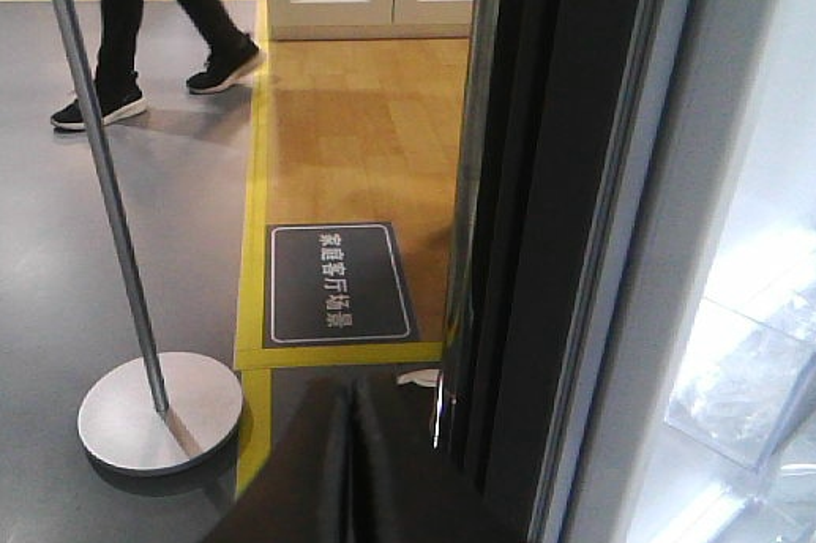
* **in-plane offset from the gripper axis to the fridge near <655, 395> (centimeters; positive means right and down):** [16.1, 15.5]
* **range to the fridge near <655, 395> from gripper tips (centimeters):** 32.8
